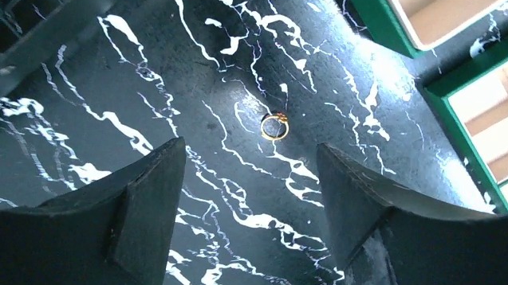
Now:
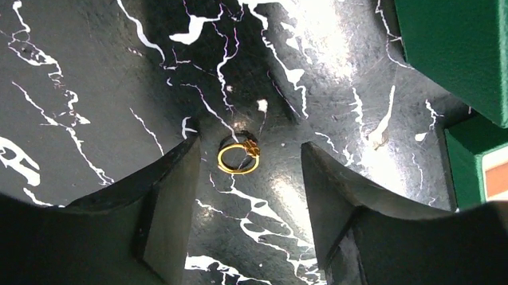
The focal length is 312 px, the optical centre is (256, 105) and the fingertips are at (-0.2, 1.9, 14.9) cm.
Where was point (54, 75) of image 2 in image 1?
[159, 85]
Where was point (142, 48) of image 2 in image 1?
[205, 61]
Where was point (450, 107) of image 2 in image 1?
[423, 70]
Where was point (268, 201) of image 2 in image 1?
[303, 162]
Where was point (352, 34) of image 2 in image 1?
[331, 31]
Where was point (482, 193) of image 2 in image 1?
[465, 134]
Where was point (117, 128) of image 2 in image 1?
[196, 115]
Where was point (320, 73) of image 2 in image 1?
[317, 60]
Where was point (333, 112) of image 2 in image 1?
[334, 86]
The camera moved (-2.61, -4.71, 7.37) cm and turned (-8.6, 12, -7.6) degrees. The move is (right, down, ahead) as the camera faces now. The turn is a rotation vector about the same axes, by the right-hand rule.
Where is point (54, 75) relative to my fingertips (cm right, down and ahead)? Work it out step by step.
Same point in image 1: (159, 85)
Lens distortion: small
Without the rotation = (159, 85) rotated by (8.6, -12, 7.6) degrees = (85, 14)
Disparity in y = 14 - 75 = -61 px
Pixels from centre = 14 - 105 = -91 px
Depth = (focal length * move down - pixels from centre * move ahead) / disparity = (312 * (-4.71) - (-91) * 7.37) / (-61) = (-1469.52 - (-670.67)) / (-61) = -798.85 / (-61) = 13.1 cm
Right of the camera = (x - centre x) * depth / focal length = (54 - 256) * 13.1 / 312 = -8.5 cm
Down from the camera = (y - centre y) * depth / focal length = (75 - 105) * 13.1 / 312 = -1.3 cm
Offset = (right, down, depth) - fingertips = (-8.5, -1.3, 13.1) - (-0.2, 1.9, 14.9) = (-8.3, -3.2, -1.8) cm
Would the fingertips close on that exact spot? no
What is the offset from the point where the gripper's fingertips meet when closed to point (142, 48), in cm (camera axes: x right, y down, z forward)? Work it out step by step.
Same point in image 1: (205, 61)
Lens distortion: small
Without the rotation = (205, 61) rotated by (8.6, -12, 7.6) degrees = (142, -4)
Disparity in y = -4 - 48 = -52 px
Pixels from centre = -4 - 105 = -109 px
Depth = (focal length * move down - pixels from centre * move ahead) / disparity = (312 * (-4.71) - (-109) * 7.37) / (-52) = (-1469.52 - (-803.33)) / (-52) = -666.19 / (-52) = 12.8 cm
Right of the camera = (x - centre x) * depth / focal length = (142 - 256) * 12.8 / 312 = -4.7 cm
Down from the camera = (y - centre y) * depth / focal length = (48 - 105) * 12.8 / 312 = -2.3 cm
Offset = (right, down, depth) - fingertips = (-4.7, -2.3, 12.8) - (-0.2, 1.9, 14.9) = (-4.5, -4.2, -2.1) cm
Would the fingertips close on that exact spot? no
